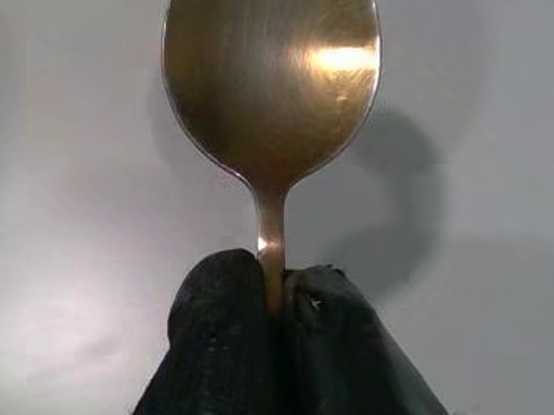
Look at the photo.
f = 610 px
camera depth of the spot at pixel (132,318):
14.6 centimeters.
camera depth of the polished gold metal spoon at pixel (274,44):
11.4 centimeters.
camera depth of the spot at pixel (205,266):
9.8 centimeters.
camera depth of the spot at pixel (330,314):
7.5 centimeters.
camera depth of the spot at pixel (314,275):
9.0 centimeters.
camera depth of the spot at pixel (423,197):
15.4 centimeters.
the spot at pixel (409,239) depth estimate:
14.8 centimeters.
